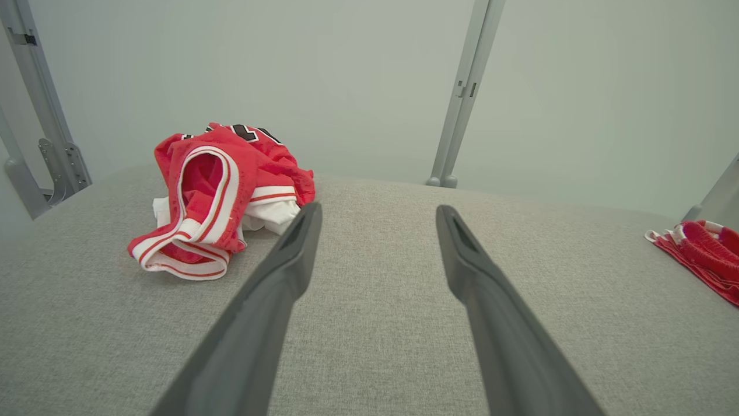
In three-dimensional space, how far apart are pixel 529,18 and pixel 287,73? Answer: 21.5 inches
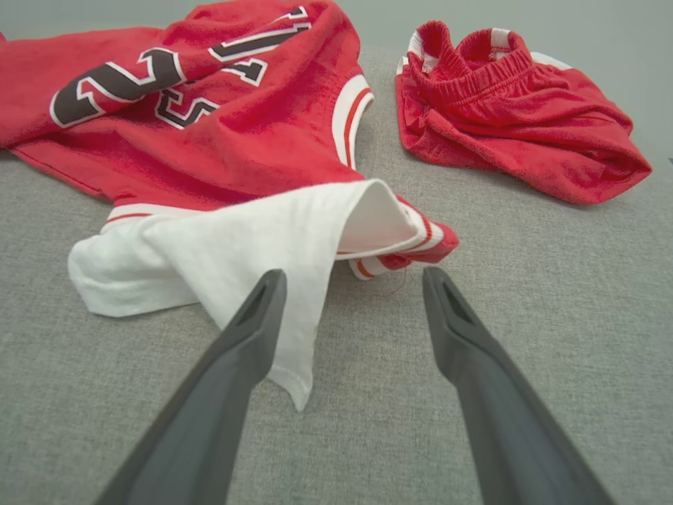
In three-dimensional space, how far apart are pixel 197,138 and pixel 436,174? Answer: 5.6 inches
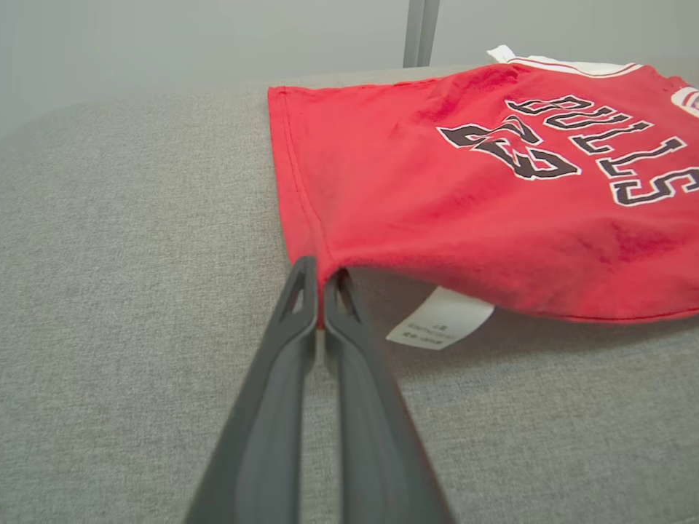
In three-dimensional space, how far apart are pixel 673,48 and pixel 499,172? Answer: 38.0 inches
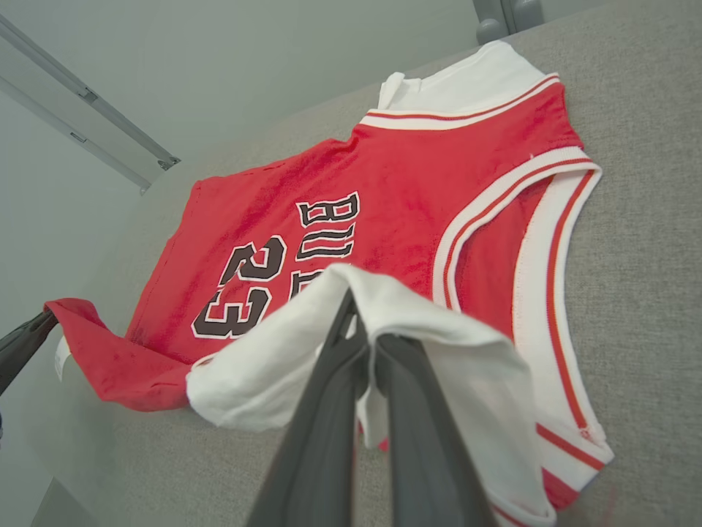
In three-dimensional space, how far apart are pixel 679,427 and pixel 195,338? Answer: 11.7 inches
